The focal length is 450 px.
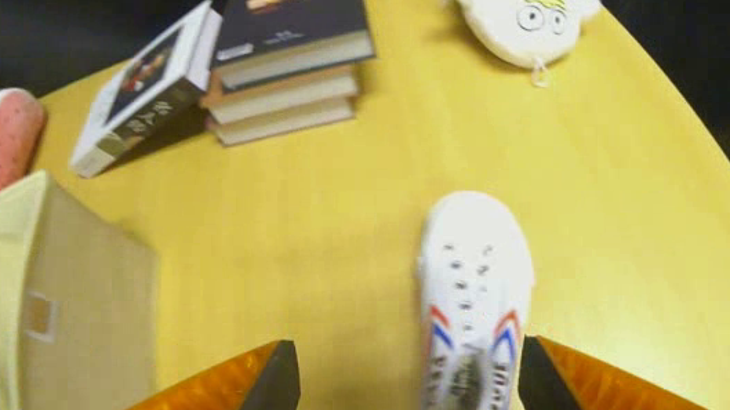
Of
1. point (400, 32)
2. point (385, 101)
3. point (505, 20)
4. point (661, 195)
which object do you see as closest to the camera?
point (661, 195)

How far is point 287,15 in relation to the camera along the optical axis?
440 millimetres

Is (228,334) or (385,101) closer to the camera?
(228,334)

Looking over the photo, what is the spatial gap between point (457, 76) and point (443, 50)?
6.3 centimetres

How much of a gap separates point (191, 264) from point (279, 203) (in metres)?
0.120

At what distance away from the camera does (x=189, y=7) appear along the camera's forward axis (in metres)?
0.721

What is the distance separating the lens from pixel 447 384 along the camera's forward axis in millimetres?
268

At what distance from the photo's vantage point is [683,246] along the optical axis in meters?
0.312

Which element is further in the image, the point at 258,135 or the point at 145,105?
the point at 258,135

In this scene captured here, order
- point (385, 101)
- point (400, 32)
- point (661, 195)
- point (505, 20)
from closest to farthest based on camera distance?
point (661, 195) < point (505, 20) < point (385, 101) < point (400, 32)

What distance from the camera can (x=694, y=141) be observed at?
361 millimetres

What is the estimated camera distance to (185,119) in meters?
0.582

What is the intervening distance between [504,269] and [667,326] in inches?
5.81

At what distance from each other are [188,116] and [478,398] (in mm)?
532

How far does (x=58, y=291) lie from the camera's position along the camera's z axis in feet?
0.952

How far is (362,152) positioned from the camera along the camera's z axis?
1.531ft

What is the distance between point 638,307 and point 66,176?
28.80 inches

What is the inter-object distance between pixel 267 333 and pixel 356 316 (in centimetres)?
8.4

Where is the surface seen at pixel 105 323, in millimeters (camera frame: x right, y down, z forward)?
(-227, 121, 336)

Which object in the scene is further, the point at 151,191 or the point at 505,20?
the point at 151,191

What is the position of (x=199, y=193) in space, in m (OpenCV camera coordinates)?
(-0.191, -0.012, 0.497)

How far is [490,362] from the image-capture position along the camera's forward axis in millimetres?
268

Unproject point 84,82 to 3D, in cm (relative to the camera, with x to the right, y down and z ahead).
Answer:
(-55.1, -25.7, 72.7)
